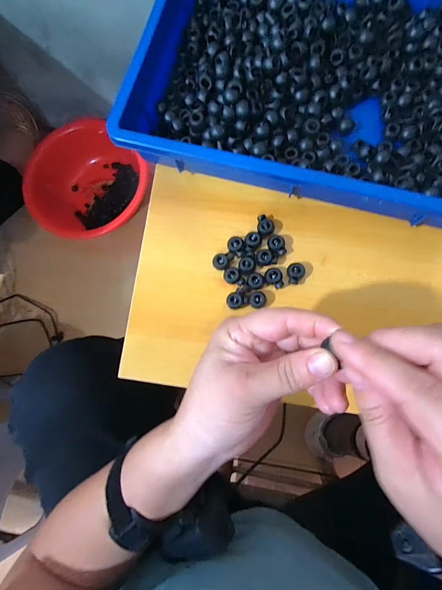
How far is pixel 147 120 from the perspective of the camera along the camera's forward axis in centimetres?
32.3

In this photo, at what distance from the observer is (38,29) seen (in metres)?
0.574

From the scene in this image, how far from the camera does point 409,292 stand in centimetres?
29.1

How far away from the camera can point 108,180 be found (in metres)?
0.922

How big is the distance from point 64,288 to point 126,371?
654 mm

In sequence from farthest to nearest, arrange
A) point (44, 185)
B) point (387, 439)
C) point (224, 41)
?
point (44, 185) > point (224, 41) > point (387, 439)

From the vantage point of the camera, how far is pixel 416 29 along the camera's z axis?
28.8cm

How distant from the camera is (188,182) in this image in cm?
33.4

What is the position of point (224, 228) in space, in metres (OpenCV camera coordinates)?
(0.005, -0.073, 0.322)

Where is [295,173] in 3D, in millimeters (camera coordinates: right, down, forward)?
(69, -111, 268)

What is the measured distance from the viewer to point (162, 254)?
318mm

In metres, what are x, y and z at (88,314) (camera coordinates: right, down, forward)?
(-0.378, 0.055, 0.866)

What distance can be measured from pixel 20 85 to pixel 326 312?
919mm

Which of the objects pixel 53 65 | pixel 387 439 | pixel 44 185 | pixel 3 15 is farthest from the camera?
pixel 44 185

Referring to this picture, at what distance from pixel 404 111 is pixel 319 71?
0.322ft

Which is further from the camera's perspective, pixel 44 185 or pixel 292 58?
pixel 44 185

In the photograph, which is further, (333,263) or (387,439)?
(333,263)

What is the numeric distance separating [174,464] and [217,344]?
82mm

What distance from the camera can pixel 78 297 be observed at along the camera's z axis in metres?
0.849

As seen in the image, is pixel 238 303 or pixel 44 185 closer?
pixel 238 303

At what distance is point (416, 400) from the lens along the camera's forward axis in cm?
11.7

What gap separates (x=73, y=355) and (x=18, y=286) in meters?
0.744

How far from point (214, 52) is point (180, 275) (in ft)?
0.793
